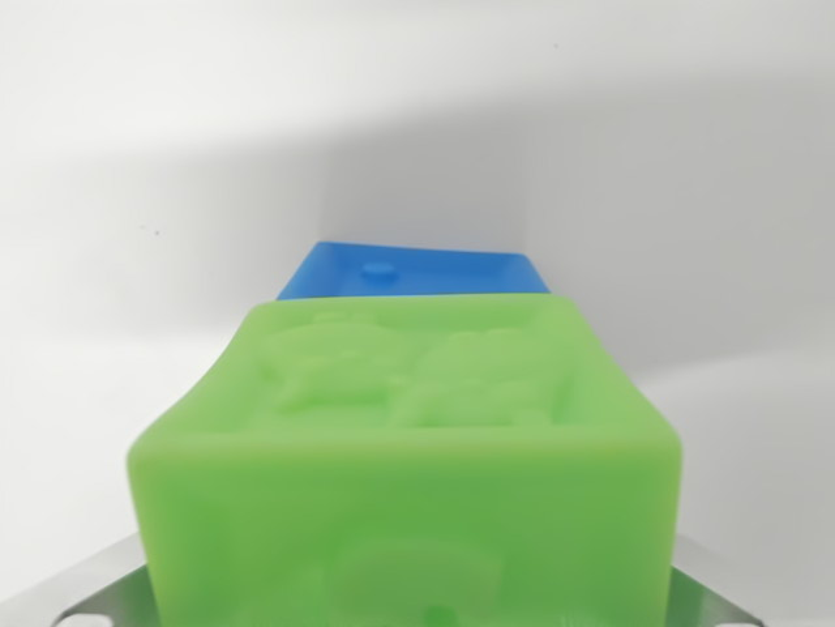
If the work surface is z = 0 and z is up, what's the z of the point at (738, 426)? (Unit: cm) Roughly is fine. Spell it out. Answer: zero centimetres
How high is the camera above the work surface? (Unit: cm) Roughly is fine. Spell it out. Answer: sixteen centimetres
